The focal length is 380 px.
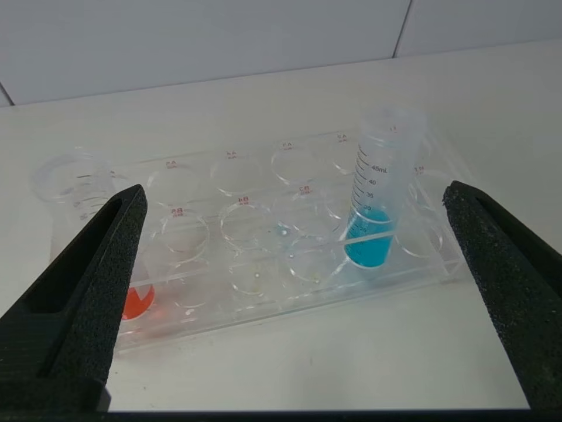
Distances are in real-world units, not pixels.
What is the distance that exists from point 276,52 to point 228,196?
17.7 centimetres

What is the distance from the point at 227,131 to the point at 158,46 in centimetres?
10.4

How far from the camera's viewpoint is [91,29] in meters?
0.323

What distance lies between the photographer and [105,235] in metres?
0.093

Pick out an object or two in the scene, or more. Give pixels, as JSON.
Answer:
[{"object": "clear tube rack", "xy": [271, 292]}, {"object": "clear graduated vessel", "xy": [72, 187]}]

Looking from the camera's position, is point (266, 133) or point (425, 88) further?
point (425, 88)

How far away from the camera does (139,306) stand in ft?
0.754

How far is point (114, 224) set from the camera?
93 millimetres

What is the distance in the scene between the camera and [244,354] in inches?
9.79

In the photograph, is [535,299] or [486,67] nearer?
[535,299]

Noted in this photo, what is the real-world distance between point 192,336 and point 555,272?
219 mm

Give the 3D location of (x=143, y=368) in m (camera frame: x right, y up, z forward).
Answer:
(-0.088, -0.101, 0.239)

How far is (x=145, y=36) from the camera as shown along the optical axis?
34.3 cm

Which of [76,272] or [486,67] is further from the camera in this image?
[486,67]

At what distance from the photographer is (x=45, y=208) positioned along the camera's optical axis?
0.303 meters

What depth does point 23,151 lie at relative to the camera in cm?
33.5

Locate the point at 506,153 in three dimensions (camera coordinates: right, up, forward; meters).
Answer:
(0.221, 0.056, 0.375)

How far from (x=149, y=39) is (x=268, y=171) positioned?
0.167 meters
